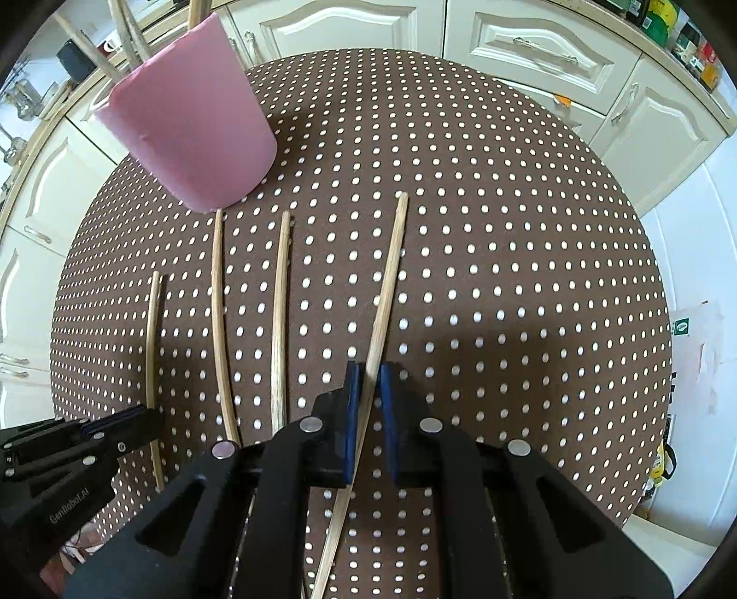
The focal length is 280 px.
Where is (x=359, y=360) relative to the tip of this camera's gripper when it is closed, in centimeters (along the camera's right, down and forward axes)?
(-0.5, -0.9, -0.3)

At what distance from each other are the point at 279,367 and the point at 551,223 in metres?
0.16

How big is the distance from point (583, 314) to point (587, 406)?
4.9cm

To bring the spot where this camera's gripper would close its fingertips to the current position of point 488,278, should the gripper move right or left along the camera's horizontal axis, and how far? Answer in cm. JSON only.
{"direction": "right", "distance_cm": 5.7}

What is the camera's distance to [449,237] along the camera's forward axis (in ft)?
0.45

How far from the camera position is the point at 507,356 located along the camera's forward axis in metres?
0.12

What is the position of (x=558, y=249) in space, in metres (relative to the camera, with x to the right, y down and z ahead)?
(0.105, -0.028, 0.130)

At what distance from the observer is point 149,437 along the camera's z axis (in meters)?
0.12

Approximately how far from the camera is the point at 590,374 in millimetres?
112

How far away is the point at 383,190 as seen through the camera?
5.80 inches

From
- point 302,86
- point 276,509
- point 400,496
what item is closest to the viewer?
point 276,509

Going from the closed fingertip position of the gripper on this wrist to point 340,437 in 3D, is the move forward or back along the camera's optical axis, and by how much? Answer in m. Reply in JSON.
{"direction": "back", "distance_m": 0.055}

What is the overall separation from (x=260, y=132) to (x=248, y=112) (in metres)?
0.02

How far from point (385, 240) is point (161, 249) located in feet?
0.49

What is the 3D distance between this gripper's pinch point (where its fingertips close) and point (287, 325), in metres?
0.05

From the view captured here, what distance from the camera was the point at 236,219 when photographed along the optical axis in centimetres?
15.2

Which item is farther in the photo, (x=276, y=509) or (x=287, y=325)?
(x=287, y=325)

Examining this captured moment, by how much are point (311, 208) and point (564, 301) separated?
0.14m

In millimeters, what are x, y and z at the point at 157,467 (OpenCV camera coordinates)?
(-131, 104, 117)

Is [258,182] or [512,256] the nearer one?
[512,256]

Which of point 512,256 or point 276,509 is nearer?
point 276,509

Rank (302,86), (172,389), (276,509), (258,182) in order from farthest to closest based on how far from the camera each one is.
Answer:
(302,86) → (258,182) → (172,389) → (276,509)

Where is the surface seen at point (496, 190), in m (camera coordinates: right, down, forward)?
(0.073, -0.063, 0.143)

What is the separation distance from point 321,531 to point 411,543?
45 millimetres

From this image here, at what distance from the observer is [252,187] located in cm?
15.5

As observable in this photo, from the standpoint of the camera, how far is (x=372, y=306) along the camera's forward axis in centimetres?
13.2

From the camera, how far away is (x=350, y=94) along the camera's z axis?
0.17 meters
